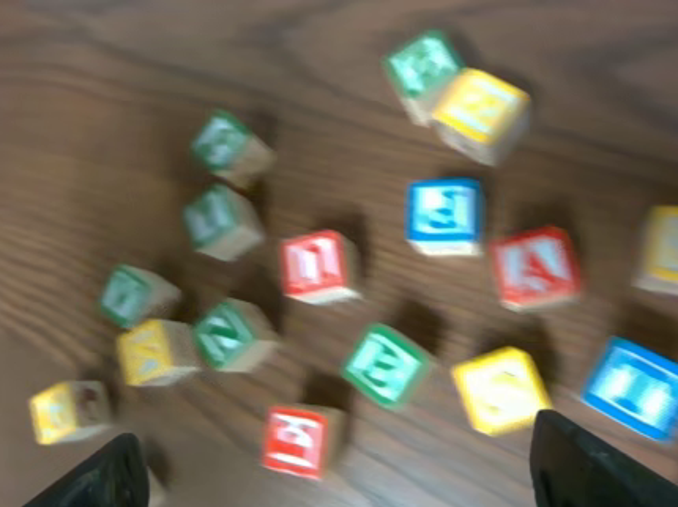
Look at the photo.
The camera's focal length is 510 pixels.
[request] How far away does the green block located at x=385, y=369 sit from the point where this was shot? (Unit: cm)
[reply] I'd say 23.8cm.
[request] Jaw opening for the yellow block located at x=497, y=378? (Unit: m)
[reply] Best guess: 0.033m.
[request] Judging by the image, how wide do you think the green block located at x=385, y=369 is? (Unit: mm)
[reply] Best guess: 32mm.
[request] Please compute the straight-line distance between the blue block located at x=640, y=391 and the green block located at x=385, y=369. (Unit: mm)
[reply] Roughly 103mm.
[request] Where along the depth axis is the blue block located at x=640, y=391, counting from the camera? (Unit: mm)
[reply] Somewhere near 198mm.
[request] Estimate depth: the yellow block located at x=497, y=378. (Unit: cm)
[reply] That's 21.9cm.
